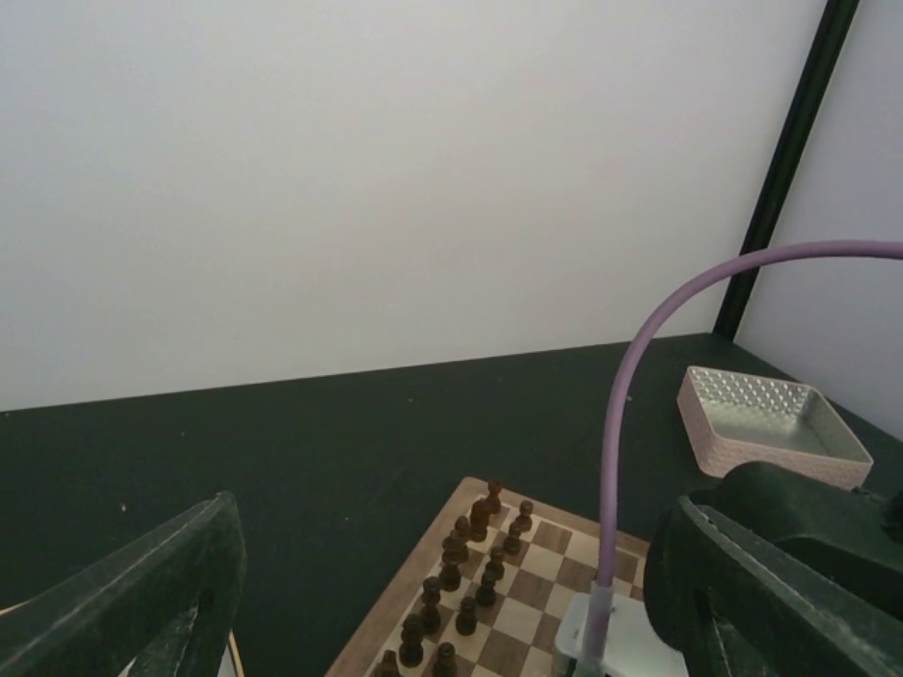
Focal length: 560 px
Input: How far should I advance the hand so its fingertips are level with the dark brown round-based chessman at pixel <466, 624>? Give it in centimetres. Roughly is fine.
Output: The dark brown round-based chessman at pixel <466, 624> is 19 centimetres ahead.
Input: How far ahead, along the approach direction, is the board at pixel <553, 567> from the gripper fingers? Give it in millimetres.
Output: It's 259 millimetres.
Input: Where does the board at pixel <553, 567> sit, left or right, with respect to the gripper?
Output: Looks like right.
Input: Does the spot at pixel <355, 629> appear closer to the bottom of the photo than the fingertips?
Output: Yes.
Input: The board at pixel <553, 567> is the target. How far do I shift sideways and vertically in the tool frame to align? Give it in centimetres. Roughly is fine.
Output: The sideways and vertical offset from the gripper's axis to the board at pixel <553, 567> is 8 centimetres to the right and 29 centimetres down.
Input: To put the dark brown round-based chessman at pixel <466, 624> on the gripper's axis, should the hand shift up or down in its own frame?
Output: In the gripper's frame, the vertical direction toward the dark brown round-based chessman at pixel <466, 624> is down.
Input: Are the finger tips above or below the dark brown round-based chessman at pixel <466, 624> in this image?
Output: In the image, the finger tips are above the dark brown round-based chessman at pixel <466, 624>.
